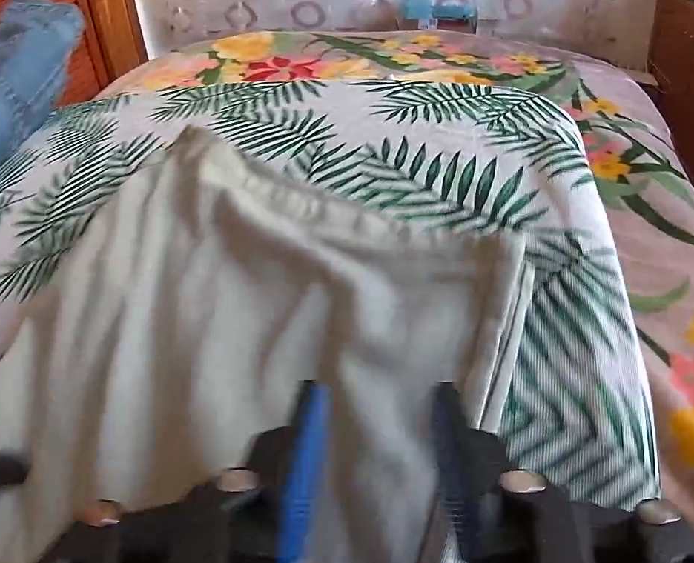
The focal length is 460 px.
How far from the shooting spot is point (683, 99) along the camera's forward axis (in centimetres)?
135.6

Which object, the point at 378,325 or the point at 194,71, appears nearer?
the point at 378,325

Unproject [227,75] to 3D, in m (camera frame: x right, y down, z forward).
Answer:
(-0.295, -0.500, 1.052)

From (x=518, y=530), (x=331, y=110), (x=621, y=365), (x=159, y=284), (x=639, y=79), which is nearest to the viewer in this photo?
(x=518, y=530)

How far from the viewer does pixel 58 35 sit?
35.6cm

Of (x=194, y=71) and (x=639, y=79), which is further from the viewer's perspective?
(x=639, y=79)

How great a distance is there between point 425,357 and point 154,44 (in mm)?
2525

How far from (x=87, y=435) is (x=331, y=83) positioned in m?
0.28

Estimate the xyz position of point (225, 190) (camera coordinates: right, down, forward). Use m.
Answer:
(-0.057, -0.042, 0.212)

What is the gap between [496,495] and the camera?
7.4 cm

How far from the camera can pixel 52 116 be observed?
38.6 cm

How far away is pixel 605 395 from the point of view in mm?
129

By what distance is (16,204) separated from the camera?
258 mm

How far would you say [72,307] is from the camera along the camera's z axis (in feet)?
0.55

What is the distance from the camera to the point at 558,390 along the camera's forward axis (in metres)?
0.13

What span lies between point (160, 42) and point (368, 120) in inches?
92.06

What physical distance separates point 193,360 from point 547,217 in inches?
6.04

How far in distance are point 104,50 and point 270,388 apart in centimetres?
149.3

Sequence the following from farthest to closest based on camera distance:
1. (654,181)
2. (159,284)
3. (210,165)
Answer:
(654,181) → (210,165) → (159,284)

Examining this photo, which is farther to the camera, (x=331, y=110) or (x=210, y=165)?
(x=331, y=110)

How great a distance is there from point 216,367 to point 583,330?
0.410 feet

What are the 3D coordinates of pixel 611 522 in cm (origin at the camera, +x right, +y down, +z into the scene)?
(4.5, 4.2, 6.4)

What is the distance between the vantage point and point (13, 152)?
343mm
